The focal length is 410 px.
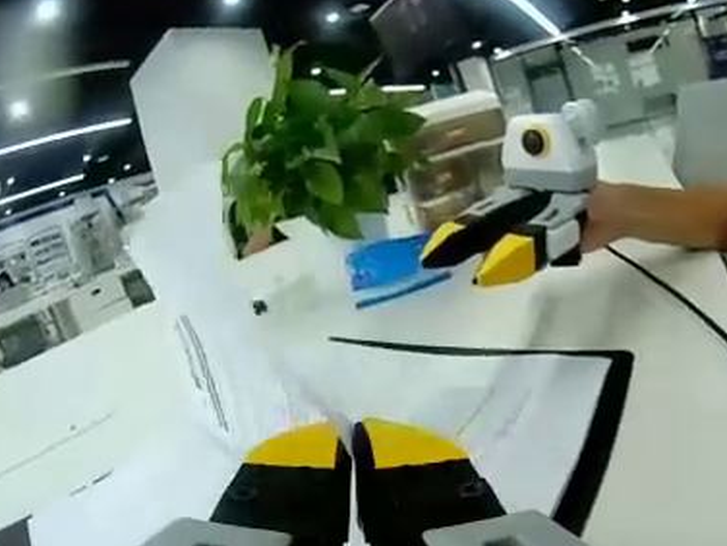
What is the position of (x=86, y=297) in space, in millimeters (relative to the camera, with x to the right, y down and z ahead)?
(-1742, 197, 2167)

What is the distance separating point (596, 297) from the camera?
0.346 metres

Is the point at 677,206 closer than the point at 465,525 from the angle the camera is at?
No

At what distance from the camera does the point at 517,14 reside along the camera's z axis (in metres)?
4.410

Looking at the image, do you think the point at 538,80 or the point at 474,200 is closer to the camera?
the point at 474,200

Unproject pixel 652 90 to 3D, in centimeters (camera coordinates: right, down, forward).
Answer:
(396.9, -233.1, 413.4)

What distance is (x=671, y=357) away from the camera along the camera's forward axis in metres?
0.223

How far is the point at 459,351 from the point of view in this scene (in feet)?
1.144

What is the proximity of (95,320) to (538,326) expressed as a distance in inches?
103.70

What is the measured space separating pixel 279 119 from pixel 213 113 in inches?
116.49

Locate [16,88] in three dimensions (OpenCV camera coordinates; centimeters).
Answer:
(-331.5, -165.4, 255.3)

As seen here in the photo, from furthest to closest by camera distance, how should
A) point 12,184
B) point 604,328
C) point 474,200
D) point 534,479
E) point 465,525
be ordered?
point 12,184 → point 474,200 → point 604,328 → point 534,479 → point 465,525

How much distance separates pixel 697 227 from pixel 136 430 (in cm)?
60.7

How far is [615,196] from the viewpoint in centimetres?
32.7

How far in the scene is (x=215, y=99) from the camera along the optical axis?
307.9cm

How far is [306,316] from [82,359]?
48.0 centimetres

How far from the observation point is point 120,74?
10.979 feet

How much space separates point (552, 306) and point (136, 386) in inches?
19.70

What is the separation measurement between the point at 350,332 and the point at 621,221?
311 mm

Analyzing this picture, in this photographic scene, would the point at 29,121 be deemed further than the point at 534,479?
Yes

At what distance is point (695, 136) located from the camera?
95.4cm

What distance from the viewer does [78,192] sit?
472.5 cm

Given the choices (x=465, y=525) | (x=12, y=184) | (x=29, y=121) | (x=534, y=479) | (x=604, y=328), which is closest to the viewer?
(x=465, y=525)
